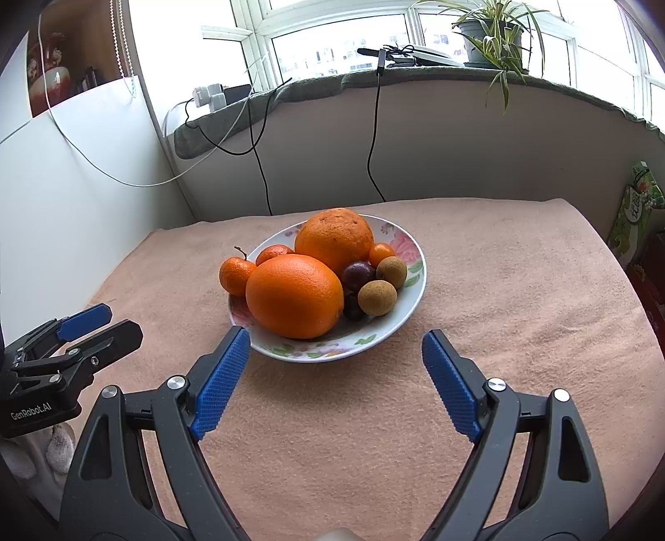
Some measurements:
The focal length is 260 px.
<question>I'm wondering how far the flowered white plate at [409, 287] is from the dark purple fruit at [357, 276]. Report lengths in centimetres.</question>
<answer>4.2cm</answer>
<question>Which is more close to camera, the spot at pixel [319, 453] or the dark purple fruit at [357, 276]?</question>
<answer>the spot at pixel [319, 453]</answer>
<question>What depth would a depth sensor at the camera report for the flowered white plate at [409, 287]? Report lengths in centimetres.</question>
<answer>19.4cm</answer>
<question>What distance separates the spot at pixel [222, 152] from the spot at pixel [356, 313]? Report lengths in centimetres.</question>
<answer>47.1cm</answer>
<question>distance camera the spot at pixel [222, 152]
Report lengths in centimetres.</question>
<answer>47.7cm</answer>
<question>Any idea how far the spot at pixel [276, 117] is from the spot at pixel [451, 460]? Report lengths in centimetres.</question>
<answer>52.4cm</answer>
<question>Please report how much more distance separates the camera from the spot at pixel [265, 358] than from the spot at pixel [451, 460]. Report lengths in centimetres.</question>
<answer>9.1cm</answer>
